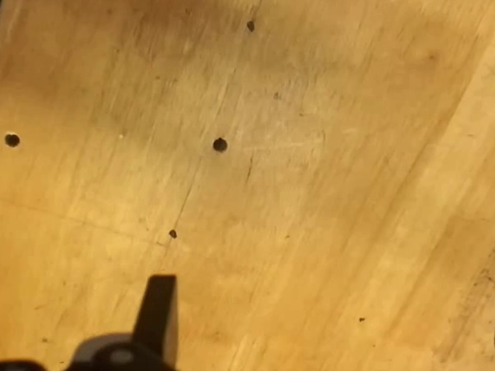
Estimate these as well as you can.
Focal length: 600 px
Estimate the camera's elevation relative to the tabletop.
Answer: Approximately 15.0in
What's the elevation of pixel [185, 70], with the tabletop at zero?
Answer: Approximately 0.0in
